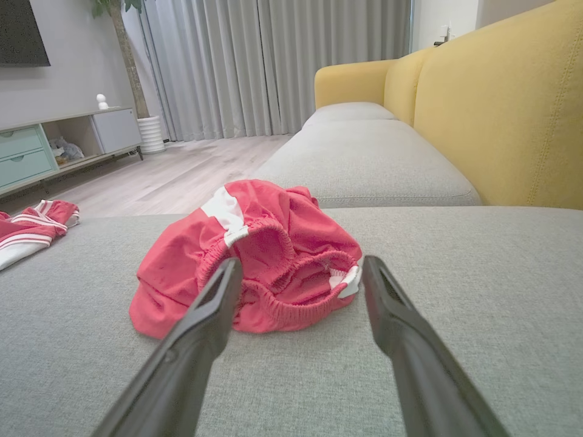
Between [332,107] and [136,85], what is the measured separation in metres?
2.130

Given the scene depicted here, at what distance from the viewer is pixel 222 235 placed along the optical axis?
23.4 centimetres

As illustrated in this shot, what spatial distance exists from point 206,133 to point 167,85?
27.86 inches

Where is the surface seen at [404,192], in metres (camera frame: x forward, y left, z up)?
(0.610, -0.229, 0.052)

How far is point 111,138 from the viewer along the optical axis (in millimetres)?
2655

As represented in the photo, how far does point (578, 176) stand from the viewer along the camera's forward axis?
50.0 cm

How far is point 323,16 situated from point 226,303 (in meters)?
3.891

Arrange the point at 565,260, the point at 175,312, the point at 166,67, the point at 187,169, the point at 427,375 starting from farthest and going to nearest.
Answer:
1. the point at 166,67
2. the point at 187,169
3. the point at 565,260
4. the point at 175,312
5. the point at 427,375

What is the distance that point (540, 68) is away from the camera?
1.685 feet

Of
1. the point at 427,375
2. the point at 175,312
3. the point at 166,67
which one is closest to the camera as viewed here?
the point at 427,375

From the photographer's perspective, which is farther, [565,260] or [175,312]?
[565,260]

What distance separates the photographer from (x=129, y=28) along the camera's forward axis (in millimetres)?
3434

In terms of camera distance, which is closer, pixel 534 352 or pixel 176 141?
pixel 534 352

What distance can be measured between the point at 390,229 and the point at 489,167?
458mm

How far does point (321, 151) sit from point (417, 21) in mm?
2785

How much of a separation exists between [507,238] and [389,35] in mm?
3624

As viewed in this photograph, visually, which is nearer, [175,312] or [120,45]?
[175,312]

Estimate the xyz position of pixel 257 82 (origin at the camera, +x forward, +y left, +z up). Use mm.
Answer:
(3661, 397, 1596)

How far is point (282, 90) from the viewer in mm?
3649

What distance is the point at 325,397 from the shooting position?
178 millimetres

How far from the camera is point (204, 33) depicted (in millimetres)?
3551

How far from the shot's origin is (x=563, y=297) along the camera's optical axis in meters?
0.234

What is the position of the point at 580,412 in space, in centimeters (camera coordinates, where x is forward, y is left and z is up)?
(15.2, -16.7, -11.1)
